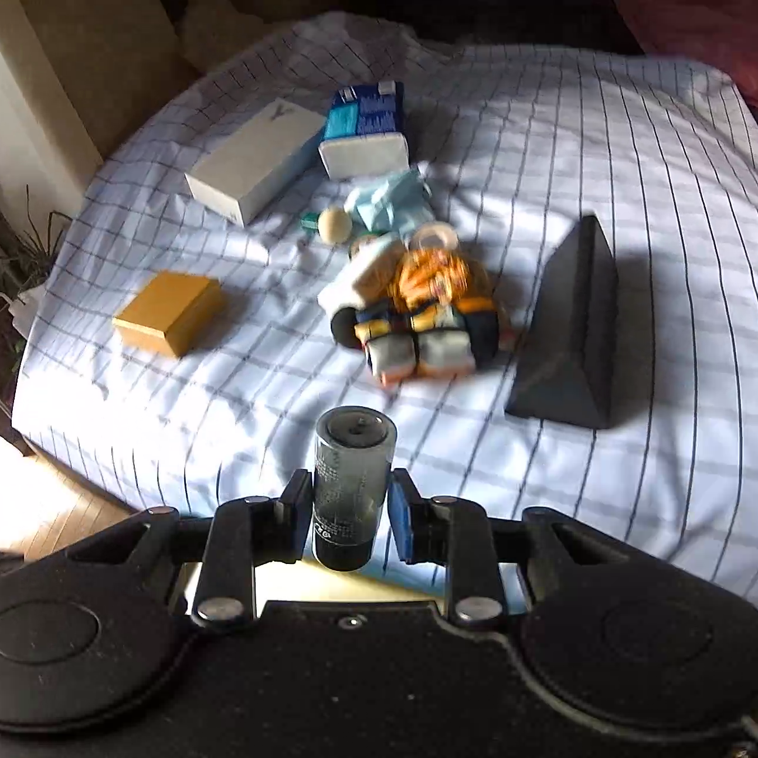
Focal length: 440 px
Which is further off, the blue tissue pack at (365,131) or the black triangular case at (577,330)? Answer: The more distant is the blue tissue pack.
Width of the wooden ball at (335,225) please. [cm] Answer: The wooden ball at (335,225): about 3.7 cm.
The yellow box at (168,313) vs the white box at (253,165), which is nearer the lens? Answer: The yellow box.
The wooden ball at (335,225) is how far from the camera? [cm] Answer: I'd say 42.3 cm.
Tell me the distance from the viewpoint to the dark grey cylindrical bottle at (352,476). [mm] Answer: 125 mm from the camera.
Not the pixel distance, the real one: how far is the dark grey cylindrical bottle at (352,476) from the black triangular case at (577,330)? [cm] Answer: About 15.9 cm, straight-line.
